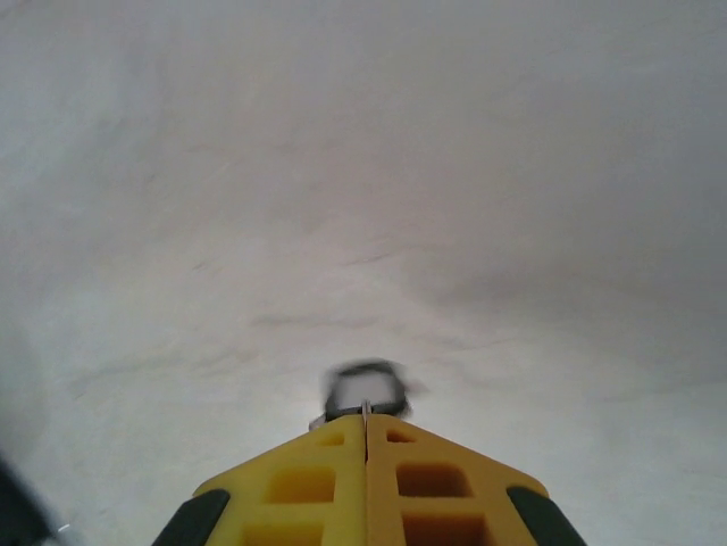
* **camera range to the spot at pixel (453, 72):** 7.4 inches
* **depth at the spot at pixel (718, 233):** 6.0 inches
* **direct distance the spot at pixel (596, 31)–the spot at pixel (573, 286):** 3.8 inches
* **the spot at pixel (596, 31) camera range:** 6.6 inches
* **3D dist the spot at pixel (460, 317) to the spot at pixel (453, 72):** 4.1 inches
